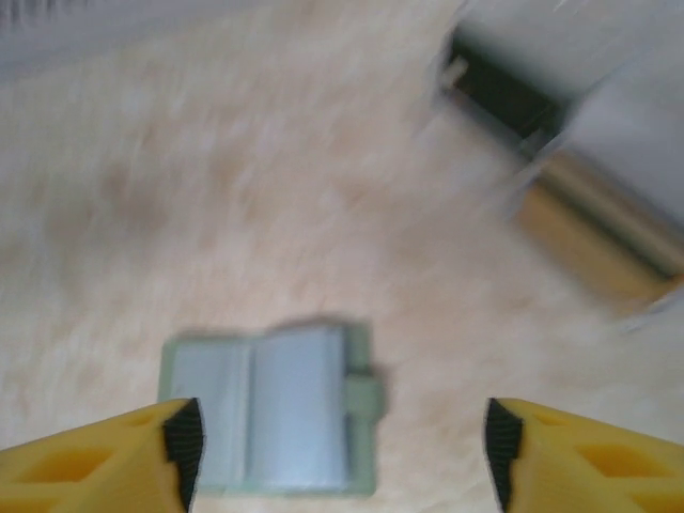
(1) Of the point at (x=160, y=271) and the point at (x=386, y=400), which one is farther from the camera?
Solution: the point at (x=160, y=271)
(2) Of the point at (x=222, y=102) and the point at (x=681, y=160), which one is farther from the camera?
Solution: the point at (x=222, y=102)
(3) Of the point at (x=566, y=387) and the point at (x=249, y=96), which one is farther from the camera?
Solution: the point at (x=249, y=96)
